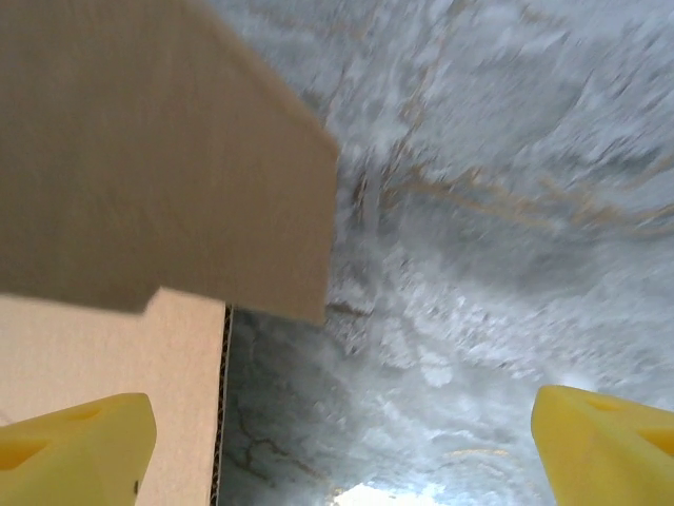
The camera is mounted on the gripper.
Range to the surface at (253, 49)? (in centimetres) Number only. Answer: 21.1
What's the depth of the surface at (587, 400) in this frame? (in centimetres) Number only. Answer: 8.1
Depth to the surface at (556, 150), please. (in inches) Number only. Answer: 5.7
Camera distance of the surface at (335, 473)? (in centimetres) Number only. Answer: 17.3
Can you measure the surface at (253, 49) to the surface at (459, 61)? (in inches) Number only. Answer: 4.3
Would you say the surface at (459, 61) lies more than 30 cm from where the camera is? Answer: No.
